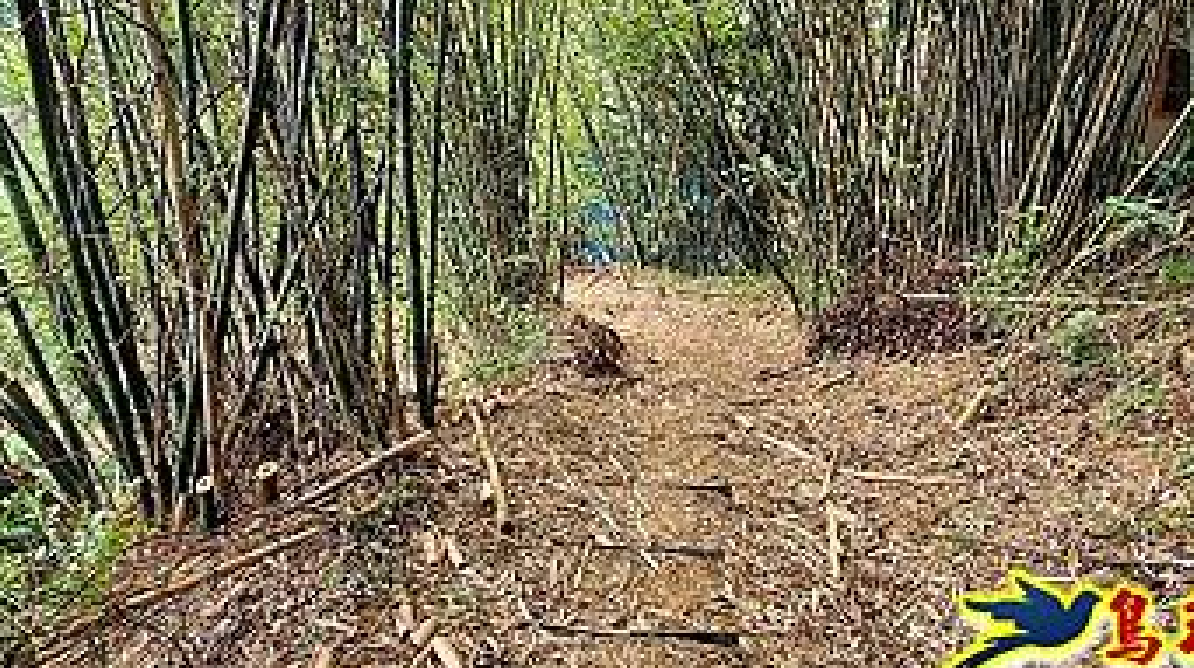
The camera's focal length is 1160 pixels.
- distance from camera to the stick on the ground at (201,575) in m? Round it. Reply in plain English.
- 3.1 m or so.
